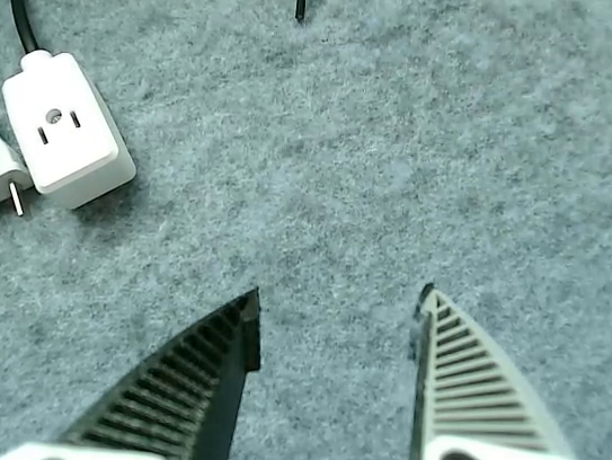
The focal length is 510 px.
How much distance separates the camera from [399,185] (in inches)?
7.02

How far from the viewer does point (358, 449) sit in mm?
158

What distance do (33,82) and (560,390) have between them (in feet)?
0.657

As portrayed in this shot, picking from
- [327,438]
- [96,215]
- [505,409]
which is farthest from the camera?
[96,215]

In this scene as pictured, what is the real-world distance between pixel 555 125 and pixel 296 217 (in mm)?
95

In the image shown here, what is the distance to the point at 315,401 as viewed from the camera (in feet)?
0.531

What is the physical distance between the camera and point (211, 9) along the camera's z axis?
7.84 inches

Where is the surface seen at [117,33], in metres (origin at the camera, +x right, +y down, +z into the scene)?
(-0.074, -0.077, 0.198)

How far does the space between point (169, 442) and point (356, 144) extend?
0.127 metres

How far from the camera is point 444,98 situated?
0.186 m

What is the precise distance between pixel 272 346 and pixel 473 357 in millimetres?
77

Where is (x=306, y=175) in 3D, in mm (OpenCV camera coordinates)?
(0, -19, 180)

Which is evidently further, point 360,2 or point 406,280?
point 360,2

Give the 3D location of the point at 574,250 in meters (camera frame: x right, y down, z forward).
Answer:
(0.088, 0.007, 0.171)

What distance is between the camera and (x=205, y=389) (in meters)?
0.094

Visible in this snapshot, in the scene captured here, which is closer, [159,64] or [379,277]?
[379,277]

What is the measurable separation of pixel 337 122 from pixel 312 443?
0.109 meters

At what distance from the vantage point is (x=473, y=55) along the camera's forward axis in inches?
7.45

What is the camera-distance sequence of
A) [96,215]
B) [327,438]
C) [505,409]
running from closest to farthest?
[505,409] < [327,438] < [96,215]

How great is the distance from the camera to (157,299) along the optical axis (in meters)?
0.171

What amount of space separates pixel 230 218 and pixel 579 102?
12.9 centimetres

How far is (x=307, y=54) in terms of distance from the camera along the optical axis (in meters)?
0.192

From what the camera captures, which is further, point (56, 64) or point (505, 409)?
point (56, 64)
